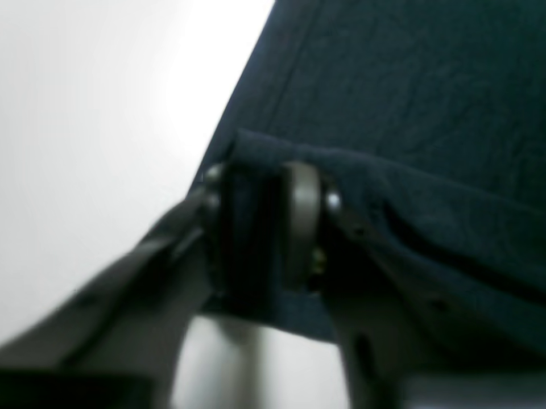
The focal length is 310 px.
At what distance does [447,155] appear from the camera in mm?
165

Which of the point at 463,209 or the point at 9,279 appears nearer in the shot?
the point at 9,279

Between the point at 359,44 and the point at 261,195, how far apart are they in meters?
0.09

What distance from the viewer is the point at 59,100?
0.12 metres

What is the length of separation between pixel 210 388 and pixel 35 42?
160mm

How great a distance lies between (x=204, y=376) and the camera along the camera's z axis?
0.13 m

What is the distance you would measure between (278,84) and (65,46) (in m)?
0.09

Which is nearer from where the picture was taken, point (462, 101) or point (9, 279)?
point (9, 279)

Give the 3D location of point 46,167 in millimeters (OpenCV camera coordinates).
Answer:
(-90, -15, 119)

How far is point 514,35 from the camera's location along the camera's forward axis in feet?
0.59

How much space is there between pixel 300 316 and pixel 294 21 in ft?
0.45

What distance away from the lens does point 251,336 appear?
0.13 meters

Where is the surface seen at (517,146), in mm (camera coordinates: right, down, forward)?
(137, -32, 177)

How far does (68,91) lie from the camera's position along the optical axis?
4.85 inches

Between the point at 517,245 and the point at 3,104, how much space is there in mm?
248

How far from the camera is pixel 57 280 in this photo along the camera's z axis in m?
0.12

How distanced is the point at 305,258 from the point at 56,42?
132mm

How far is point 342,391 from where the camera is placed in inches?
5.58

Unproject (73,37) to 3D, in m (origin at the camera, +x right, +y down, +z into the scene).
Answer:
(-0.083, -0.069, 0.125)

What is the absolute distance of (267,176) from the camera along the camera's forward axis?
0.427 ft
